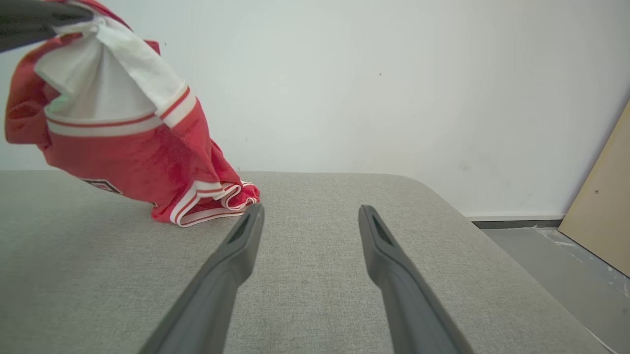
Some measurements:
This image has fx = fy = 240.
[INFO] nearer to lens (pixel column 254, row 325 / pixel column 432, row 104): pixel column 254, row 325
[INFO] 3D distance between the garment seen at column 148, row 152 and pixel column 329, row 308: 22.9 cm
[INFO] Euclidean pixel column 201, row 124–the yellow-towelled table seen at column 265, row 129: not in view
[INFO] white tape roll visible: no
